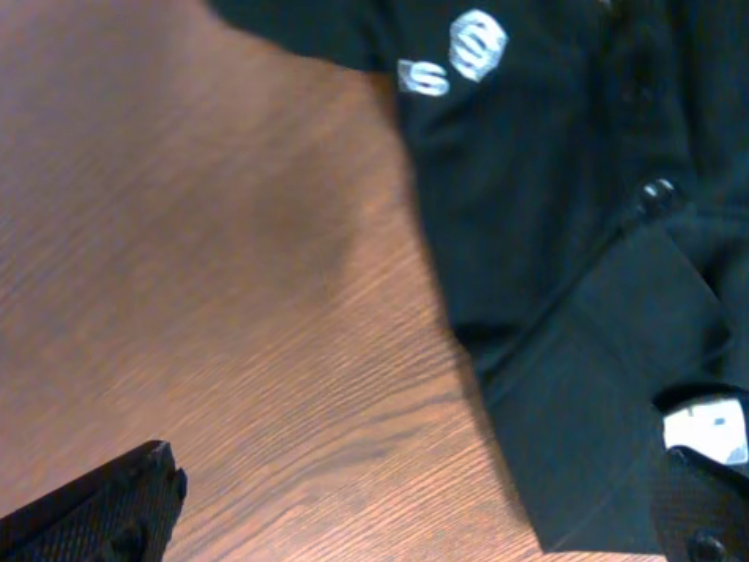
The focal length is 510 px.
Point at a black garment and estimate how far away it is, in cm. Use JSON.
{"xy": [669, 157], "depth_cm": 19.5}
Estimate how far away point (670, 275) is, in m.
0.20
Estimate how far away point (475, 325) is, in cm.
21.8
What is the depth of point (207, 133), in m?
0.24
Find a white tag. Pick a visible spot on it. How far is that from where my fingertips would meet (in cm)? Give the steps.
Where the fingertips would meet: pixel (413, 470), depth ~ 9.5 cm
White tag: pixel (705, 427), depth ~ 20.5 cm
Forward = object depth - fingertip depth = 20.5 - 9.5 = 11.0 cm
Right of the fingertips ~ 11.7 cm
Down from the fingertips ~ 2.3 cm
Total distance = sqrt(forward**2 + right**2 + down**2) = sqrt(11.0**2 + 11.7**2 + 2.3**2) = 16.2 cm
